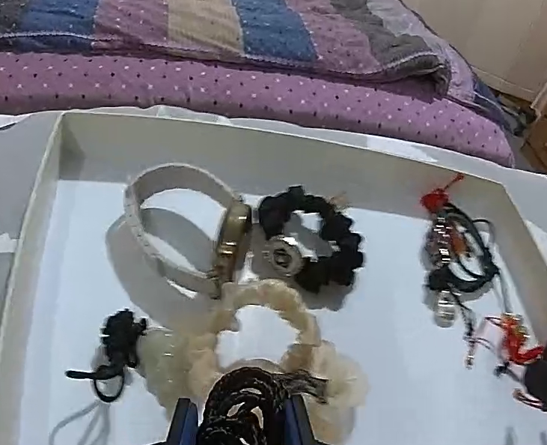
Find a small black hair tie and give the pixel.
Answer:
[119,353]

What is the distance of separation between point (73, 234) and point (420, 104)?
995mm

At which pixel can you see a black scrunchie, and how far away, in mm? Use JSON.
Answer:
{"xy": [313, 241], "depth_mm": 276}

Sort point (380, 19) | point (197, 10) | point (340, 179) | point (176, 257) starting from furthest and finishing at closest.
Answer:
point (380, 19)
point (197, 10)
point (340, 179)
point (176, 257)

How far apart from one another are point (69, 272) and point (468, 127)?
3.576ft

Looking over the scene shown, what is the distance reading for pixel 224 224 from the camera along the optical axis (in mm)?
209

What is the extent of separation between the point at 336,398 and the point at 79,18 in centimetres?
94.7

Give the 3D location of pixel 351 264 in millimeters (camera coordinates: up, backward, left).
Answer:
(-23, -256, -44)

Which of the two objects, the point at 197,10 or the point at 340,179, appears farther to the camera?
the point at 197,10

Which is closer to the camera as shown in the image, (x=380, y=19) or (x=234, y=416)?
(x=234, y=416)

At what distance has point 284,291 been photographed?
197 mm

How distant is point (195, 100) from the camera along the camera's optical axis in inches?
34.84

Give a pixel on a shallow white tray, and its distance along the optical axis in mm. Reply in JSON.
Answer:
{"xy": [29, 241], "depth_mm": 191}

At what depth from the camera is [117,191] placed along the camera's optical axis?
0.850 feet

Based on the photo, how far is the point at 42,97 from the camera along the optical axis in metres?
0.79

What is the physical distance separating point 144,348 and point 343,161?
0.18m

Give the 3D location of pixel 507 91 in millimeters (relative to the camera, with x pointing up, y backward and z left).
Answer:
(913, -2692, -1534)

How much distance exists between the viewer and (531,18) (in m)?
2.29

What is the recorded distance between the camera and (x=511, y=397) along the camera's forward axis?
242 millimetres

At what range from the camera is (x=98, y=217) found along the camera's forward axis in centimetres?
24.2
